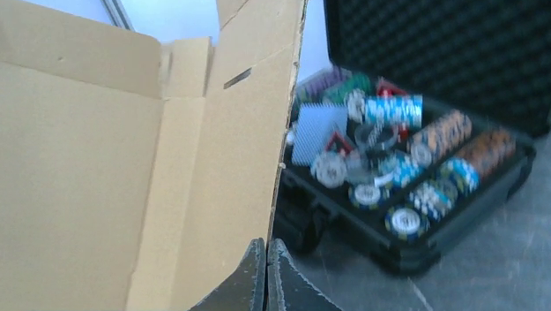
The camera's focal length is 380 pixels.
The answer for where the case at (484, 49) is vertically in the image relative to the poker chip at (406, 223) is up.
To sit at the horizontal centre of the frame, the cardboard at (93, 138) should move right.
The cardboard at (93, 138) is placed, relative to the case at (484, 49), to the left in this shot.
